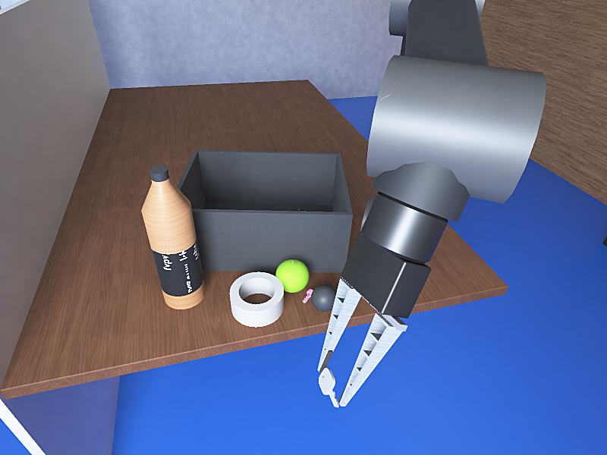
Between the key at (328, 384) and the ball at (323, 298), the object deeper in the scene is the ball.
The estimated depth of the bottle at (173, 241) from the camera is 714 mm.
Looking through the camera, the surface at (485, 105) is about 279 mm away.
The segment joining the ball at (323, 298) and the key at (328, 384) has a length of 407 mm.
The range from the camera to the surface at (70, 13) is 1435 mm.
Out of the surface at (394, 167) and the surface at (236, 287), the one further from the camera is the surface at (236, 287).
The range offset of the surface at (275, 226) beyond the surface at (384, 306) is 518 mm.
